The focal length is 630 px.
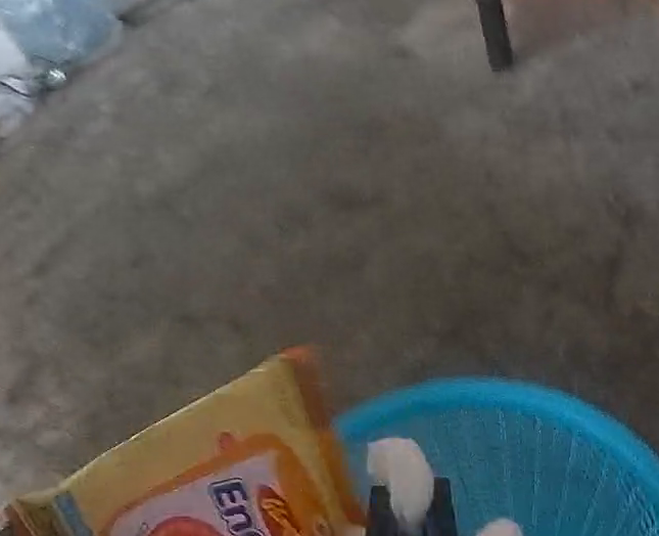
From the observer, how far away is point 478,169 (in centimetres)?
79.2

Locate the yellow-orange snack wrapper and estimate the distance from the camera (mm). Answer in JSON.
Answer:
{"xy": [206, 527], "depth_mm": 157}

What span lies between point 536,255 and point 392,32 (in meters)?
0.619

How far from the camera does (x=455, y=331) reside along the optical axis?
639mm

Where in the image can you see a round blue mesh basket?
(595, 496)

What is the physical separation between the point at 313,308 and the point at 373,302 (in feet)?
0.235

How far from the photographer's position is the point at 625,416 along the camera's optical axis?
51.9cm

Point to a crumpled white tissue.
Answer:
[401,471]

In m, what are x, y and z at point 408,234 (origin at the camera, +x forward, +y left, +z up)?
(0.752, -0.094, 0.040)

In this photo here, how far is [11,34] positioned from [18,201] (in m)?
0.618

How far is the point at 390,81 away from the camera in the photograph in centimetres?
99.3

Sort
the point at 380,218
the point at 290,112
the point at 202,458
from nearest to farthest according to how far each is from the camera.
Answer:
the point at 202,458 < the point at 380,218 < the point at 290,112

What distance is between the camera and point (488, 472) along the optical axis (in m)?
0.366

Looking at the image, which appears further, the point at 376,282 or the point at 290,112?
the point at 290,112

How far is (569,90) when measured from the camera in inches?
33.52

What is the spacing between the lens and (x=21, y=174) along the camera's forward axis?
1233 millimetres

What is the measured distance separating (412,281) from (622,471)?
0.421 m

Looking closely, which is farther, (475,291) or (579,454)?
(475,291)

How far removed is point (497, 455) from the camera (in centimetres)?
36.0

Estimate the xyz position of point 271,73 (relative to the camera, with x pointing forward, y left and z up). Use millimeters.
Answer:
(1131, 113, 363)
